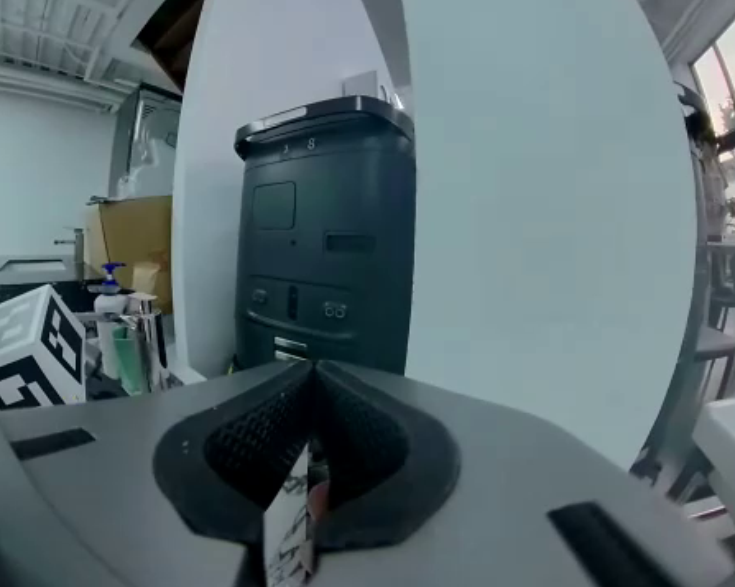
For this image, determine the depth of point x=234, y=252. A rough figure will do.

Its depth is about 87 centimetres.

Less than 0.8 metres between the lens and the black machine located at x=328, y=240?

yes

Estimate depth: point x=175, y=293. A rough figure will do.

It's 73 centimetres away.

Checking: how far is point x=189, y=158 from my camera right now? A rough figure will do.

About 60 centimetres from the camera.

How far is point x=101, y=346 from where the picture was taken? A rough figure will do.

It's roughly 28 centimetres from the lens.

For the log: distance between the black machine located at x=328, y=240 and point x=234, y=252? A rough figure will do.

It's about 53 centimetres.

